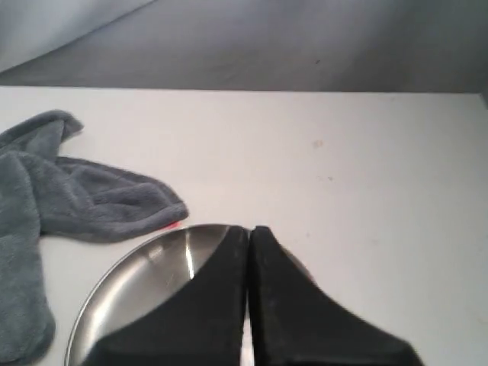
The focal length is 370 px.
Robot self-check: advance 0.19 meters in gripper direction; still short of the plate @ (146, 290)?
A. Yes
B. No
A
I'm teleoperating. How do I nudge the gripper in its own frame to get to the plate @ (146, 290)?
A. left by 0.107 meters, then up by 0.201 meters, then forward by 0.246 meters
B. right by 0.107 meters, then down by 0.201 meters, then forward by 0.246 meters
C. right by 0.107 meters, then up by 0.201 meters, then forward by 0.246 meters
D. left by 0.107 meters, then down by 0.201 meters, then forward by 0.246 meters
D
